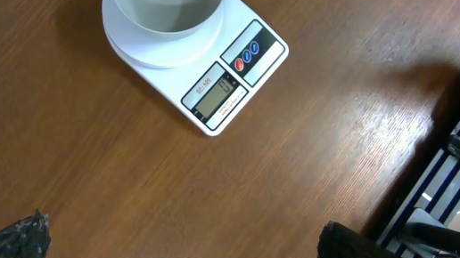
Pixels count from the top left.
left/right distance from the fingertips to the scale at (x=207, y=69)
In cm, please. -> 2.3 centimeters to the right
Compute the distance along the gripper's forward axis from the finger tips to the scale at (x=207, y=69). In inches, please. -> ~10.9 inches
